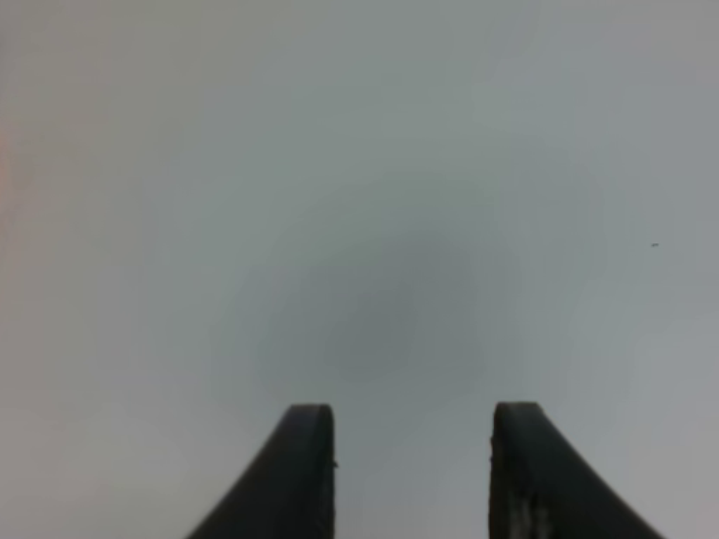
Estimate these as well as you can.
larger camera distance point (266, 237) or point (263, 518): point (266, 237)
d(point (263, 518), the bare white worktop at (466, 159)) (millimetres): 461
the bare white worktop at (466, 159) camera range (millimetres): 532
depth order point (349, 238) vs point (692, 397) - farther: point (349, 238)
